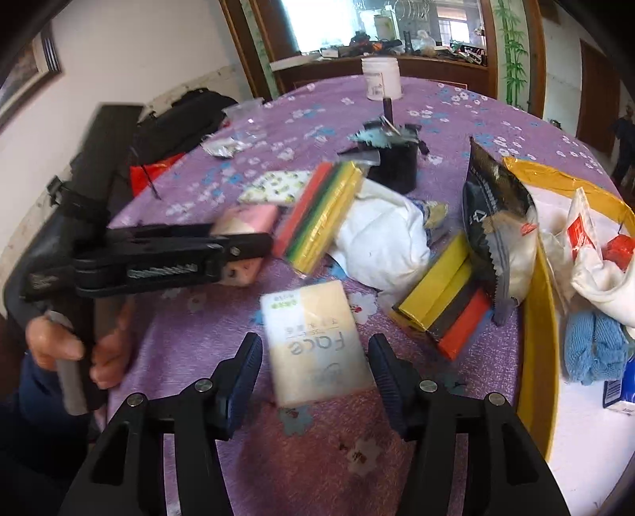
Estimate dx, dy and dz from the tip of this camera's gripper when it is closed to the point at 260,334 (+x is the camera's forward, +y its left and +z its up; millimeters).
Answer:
(21, 34, -2)

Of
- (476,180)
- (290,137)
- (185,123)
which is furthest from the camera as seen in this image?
(185,123)

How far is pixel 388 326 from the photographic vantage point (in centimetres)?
13.9

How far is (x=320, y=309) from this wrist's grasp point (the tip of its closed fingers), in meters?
0.02

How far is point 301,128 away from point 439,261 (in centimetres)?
37.7

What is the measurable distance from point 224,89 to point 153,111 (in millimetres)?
590

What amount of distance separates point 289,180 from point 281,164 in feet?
0.28

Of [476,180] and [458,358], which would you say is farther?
[476,180]

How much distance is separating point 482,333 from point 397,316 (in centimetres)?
5.8

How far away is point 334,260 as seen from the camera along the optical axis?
176mm

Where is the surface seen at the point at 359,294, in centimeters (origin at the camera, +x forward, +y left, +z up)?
(15.7, -3.0, -1.3)

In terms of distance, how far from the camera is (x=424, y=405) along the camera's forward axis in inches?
2.62

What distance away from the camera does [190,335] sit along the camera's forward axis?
0.16 meters

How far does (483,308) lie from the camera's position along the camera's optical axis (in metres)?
0.11

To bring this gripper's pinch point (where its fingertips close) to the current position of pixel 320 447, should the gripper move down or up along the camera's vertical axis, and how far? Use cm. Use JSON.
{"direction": "down", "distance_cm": 5.4}

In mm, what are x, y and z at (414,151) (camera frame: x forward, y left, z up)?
(181, -88, 107)

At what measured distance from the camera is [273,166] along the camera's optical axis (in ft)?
0.92

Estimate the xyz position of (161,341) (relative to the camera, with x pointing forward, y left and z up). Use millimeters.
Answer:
(161, 120, -53)

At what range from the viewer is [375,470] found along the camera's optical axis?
0.09m

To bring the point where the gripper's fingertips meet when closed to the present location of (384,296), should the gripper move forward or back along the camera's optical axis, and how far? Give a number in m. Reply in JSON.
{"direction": "forward", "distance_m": 0.023}

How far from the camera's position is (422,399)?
68 millimetres

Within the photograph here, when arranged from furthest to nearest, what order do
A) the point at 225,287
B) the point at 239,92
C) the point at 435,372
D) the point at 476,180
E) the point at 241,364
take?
the point at 239,92 → the point at 225,287 → the point at 476,180 → the point at 435,372 → the point at 241,364

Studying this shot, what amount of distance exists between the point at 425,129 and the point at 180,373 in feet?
1.40

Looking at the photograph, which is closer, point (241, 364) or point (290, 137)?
point (241, 364)

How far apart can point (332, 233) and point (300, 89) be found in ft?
2.11

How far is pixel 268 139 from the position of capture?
384 mm

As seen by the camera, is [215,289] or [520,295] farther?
[215,289]
